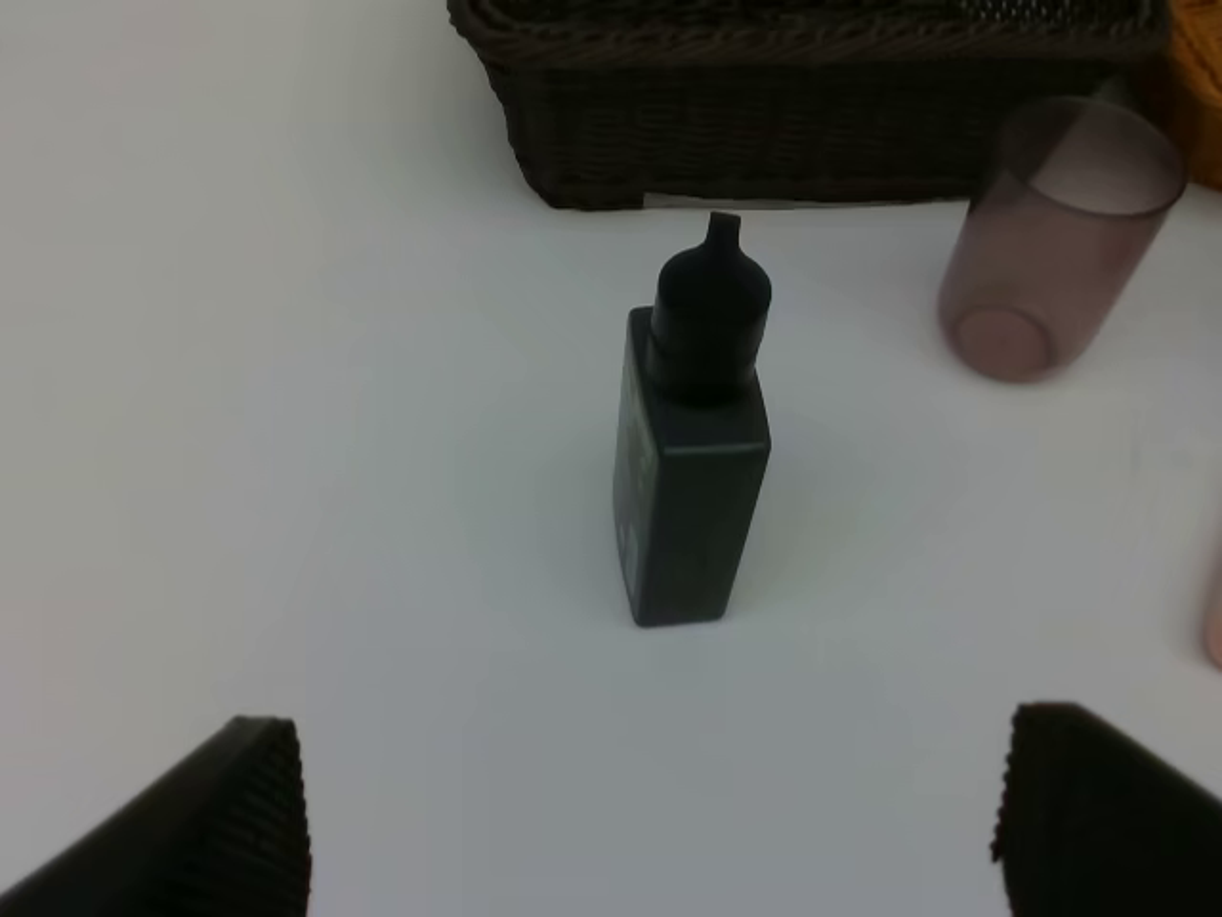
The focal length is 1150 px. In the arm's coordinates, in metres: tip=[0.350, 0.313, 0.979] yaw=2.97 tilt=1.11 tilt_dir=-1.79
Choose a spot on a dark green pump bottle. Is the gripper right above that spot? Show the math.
Dark green pump bottle: at (692, 461)
Spot straight below the gripper: below the picture
Offset right in the picture ≈ 0.031 m
Offset up in the picture ≈ 0.157 m
Picture right, in the arm's axes = (cos(yaw), sin(yaw)) = (cos(2.97), sin(2.97)) = (-0.985, 0.171)
Picture up, in the arm's axes = (-sin(yaw), cos(yaw)) = (-0.171, -0.985)
Move = offset right × picture right + offset up × picture up = 0.031 × (-0.985, 0.171) + 0.157 × (-0.171, -0.985) = (-0.057, -0.149) m
New position = tip + move = (0.350, 0.313) + (-0.057, -0.149) = (0.293, 0.164) m
Length of the move = √((-0.057)² + (-0.149)²) = 0.160 m
Lined up (within 0.02 m)? 0.160 ≥ 0.02, so no
